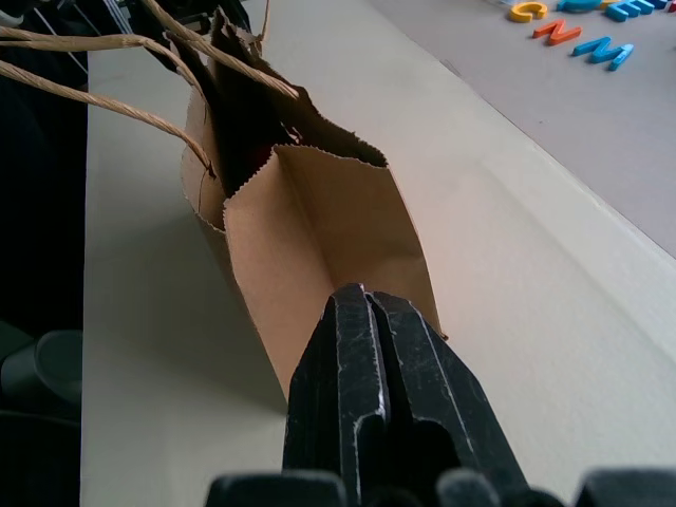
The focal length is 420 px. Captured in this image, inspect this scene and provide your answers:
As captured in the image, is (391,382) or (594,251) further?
(594,251)

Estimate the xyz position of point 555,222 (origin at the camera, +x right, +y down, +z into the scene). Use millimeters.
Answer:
(140, -21, 261)

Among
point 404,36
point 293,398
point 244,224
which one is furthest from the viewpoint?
point 404,36

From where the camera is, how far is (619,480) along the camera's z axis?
0.047 m

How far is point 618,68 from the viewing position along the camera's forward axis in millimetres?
380

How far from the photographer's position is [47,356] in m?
0.371

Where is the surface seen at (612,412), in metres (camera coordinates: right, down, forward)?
(0.127, 0.072, 0.188)

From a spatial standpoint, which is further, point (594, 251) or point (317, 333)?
point (594, 251)

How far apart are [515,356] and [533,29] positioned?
0.403 m

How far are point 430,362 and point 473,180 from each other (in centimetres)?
25.1

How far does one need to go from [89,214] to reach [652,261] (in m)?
0.397

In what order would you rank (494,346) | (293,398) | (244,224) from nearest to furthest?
(293,398)
(244,224)
(494,346)

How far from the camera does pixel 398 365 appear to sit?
6.5cm

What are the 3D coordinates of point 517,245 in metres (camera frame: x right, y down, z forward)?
(0.111, -0.006, 0.253)

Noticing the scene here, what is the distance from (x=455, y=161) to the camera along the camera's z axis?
0.307 meters

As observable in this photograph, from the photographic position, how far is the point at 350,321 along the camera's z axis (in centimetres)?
7.4

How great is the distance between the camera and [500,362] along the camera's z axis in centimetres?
21.0

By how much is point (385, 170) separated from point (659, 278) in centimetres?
18.6

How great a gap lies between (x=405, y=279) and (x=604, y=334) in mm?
113

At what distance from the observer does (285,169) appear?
167mm

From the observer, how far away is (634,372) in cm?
19.8

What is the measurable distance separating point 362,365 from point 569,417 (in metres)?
0.173

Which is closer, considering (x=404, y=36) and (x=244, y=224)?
(x=244, y=224)
